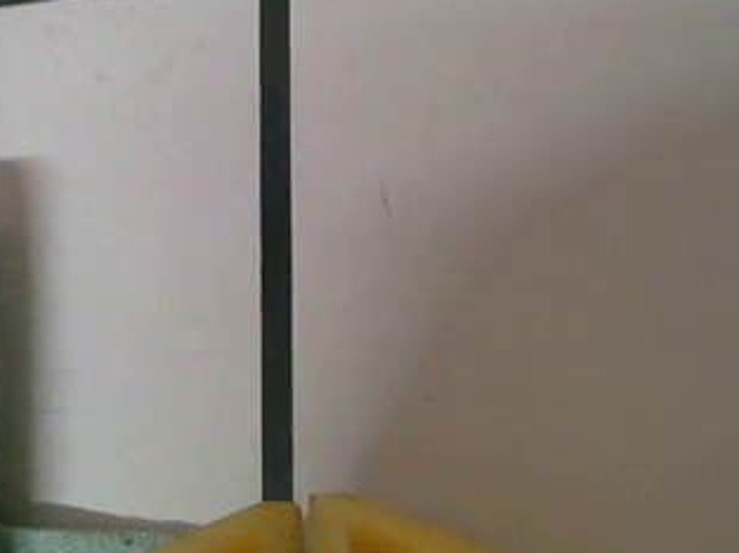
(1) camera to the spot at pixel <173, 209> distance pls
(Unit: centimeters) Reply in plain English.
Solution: The z-distance from the camera to the spot at pixel <173, 209> is 11.4 centimeters.
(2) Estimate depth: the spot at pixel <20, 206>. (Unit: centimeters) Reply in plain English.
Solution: The spot at pixel <20, 206> appears at a camera distance of 12.0 centimeters.
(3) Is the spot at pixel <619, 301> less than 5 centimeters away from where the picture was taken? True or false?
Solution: False
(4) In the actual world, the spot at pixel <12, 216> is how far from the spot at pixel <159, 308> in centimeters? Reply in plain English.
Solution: The distance separating the spot at pixel <12, 216> and the spot at pixel <159, 308> is roughly 2.5 centimeters.
